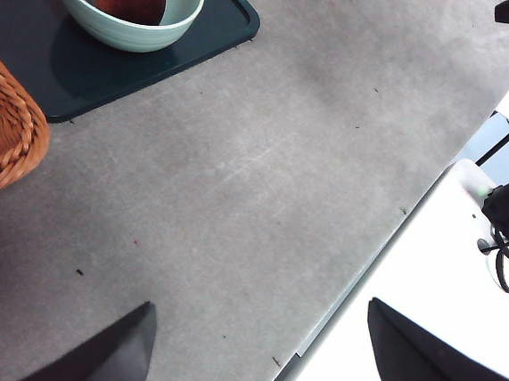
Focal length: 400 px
Operator question: how far should I jog the arm left/right and up/down to center on the bowl near 127,36? Reply in plain English. For a straight-on approach to the bowl near 127,36, shift the end effector 4.3 in left and 3.6 in up.
Still short of the bowl near 127,36 after the jaws advance 22 in straight ahead? nope
